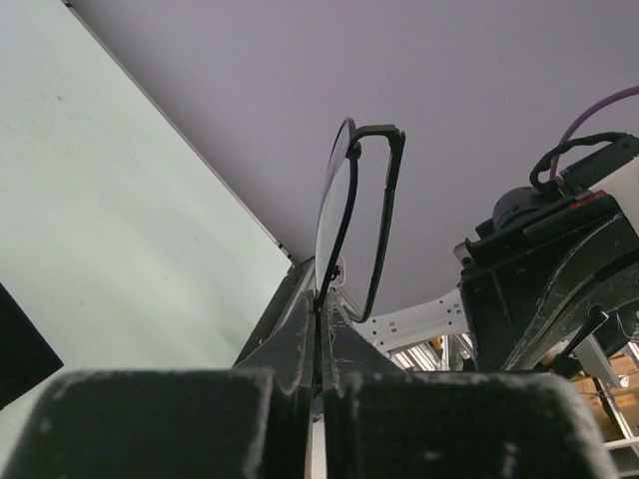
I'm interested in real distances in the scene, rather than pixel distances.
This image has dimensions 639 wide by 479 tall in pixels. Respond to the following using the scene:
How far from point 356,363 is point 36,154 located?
59.0cm

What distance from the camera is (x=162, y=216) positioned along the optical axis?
2.031 feet

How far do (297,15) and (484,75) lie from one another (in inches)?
13.22

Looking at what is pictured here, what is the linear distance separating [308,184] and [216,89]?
0.260m

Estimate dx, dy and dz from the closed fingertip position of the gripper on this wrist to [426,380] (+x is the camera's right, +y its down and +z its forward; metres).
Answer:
(0.011, -0.006, -0.116)

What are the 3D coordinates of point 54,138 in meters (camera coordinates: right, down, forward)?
(-0.373, -0.145, 0.536)

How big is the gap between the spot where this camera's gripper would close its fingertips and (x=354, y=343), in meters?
0.060

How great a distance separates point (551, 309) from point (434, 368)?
3.197 feet

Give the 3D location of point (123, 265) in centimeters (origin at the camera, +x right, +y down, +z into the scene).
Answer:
(-27.0, 3.2, 52.4)

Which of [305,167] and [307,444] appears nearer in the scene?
[307,444]

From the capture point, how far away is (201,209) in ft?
2.287

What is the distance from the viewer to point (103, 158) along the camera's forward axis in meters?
0.584

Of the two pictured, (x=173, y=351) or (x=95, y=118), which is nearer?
(x=173, y=351)

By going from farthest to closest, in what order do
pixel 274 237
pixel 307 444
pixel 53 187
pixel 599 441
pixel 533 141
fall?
pixel 274 237 > pixel 533 141 > pixel 53 187 > pixel 307 444 > pixel 599 441

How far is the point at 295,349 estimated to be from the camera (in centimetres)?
8.7

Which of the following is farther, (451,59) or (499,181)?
(499,181)

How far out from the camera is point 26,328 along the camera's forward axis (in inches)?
14.55

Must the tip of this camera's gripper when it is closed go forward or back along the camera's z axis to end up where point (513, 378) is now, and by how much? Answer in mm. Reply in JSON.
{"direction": "back", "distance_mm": 116}

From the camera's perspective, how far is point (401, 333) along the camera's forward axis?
1.866ft

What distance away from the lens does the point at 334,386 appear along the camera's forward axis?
0.040 meters

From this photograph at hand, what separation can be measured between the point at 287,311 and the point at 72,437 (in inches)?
28.46

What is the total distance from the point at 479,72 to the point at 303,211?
428 mm

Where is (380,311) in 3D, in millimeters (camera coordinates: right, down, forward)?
(138, 165, 927)

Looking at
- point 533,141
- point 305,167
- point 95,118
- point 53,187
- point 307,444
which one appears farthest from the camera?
point 305,167

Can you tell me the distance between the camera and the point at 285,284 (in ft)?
2.559

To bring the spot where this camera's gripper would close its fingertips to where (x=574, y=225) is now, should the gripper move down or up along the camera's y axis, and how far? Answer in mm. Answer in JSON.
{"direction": "up", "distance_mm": 28}

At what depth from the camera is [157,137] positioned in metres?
0.698
